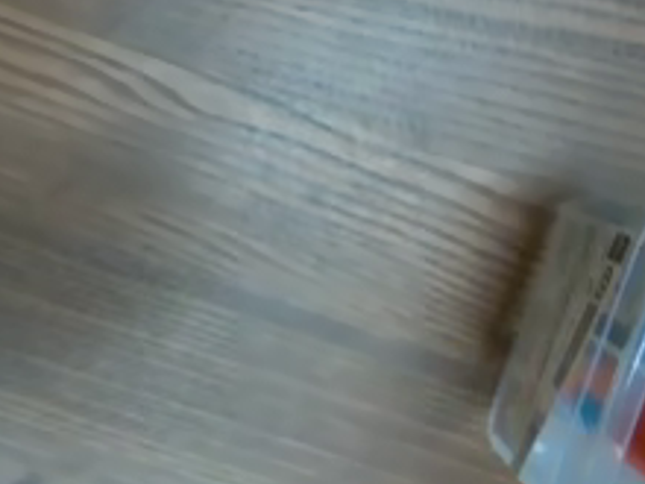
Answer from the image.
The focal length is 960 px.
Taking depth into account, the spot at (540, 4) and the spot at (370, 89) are 3 in apart.
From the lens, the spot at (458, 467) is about 15 in away.
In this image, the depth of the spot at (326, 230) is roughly 14 in.
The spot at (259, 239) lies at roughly 14 in from the camera.
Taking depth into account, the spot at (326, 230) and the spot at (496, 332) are 3 in apart.
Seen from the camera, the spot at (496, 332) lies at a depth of 15 in.
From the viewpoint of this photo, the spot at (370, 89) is 14 in away.
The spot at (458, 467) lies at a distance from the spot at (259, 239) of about 5 in.
